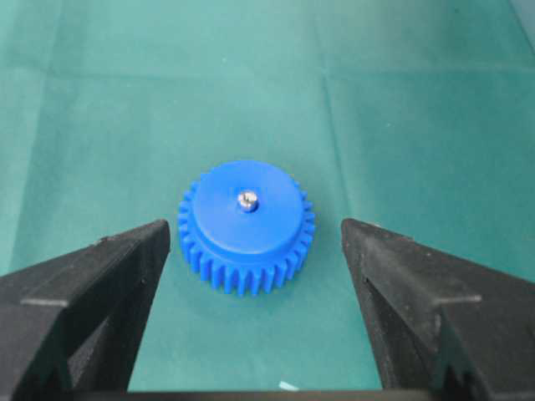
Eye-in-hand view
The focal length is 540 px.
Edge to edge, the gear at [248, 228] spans 9.0 centimeters.
